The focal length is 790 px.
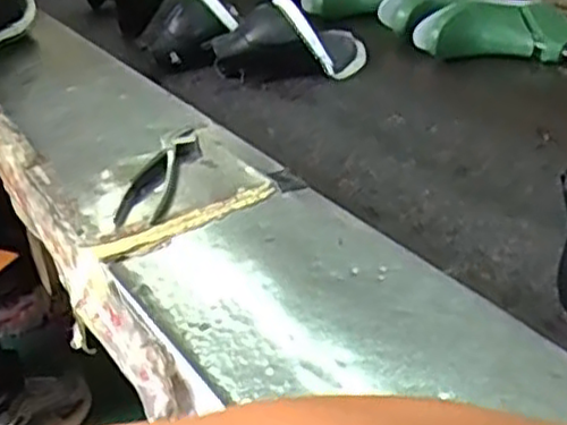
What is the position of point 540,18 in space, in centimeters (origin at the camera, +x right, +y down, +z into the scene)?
(36.7, -27.7, 116.7)

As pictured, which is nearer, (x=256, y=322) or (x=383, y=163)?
(x=256, y=322)

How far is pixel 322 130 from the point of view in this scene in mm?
986

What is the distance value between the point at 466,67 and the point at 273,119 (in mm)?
315

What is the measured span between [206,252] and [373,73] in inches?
21.46

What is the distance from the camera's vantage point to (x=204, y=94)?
1142mm

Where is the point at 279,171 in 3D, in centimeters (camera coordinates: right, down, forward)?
(-0.4, -4.2, 82.5)

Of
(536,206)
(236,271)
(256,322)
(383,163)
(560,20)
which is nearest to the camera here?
(256,322)

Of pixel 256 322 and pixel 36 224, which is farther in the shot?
pixel 36 224

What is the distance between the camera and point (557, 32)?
115.6 centimetres

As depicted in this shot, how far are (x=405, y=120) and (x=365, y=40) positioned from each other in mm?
274

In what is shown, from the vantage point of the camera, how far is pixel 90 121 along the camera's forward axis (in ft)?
3.17

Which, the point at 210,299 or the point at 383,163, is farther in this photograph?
the point at 383,163

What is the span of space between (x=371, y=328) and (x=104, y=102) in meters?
0.54

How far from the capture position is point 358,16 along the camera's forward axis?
4.428 ft

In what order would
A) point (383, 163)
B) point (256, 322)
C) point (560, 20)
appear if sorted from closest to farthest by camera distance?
1. point (256, 322)
2. point (383, 163)
3. point (560, 20)

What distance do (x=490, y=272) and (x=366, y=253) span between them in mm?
118

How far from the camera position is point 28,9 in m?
1.24

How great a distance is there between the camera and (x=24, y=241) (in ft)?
6.46

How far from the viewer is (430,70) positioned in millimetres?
1172

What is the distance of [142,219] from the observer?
77.8 centimetres

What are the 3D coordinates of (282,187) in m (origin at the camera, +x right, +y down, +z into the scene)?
(-0.001, -0.025, 0.796)

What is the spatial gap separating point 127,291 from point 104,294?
2.8cm
